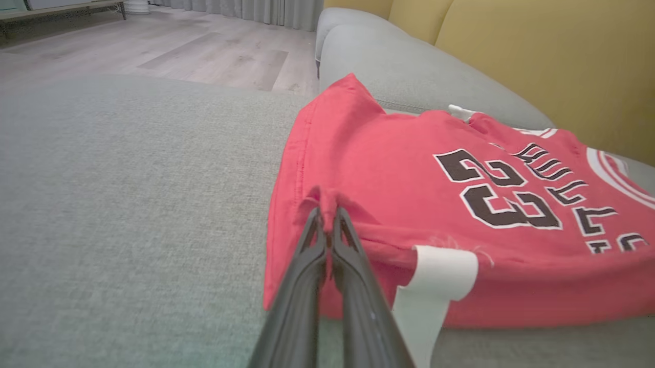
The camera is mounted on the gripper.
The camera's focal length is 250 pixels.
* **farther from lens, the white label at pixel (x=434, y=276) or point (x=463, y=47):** Point (x=463, y=47)
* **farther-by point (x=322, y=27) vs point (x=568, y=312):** 154.7 cm
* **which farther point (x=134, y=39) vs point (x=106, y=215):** Point (x=134, y=39)
